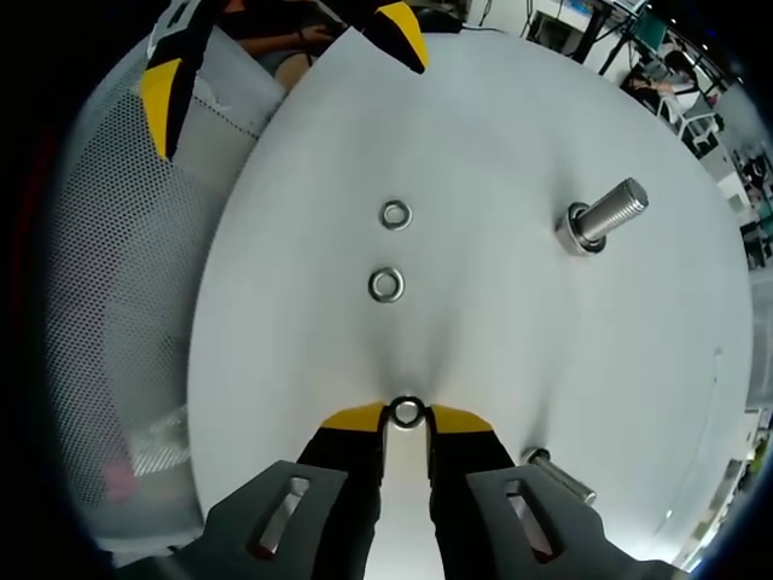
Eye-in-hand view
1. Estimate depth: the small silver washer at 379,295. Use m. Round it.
0.14 meters.
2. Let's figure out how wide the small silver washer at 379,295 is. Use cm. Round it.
2 centimeters.
